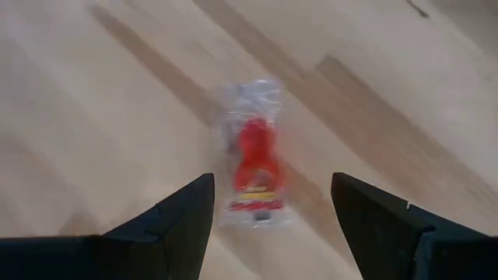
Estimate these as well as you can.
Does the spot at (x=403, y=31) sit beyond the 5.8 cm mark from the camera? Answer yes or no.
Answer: yes
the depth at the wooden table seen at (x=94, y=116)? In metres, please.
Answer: Maybe 0.152 m.
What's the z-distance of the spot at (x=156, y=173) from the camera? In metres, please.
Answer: Depth: 0.149 m.
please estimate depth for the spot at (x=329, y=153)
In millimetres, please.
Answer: Approximately 132 mm.
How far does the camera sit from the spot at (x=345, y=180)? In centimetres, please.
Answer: The depth is 9.7 cm.
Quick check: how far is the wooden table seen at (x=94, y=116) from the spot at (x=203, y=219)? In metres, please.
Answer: Roughly 0.110 m.
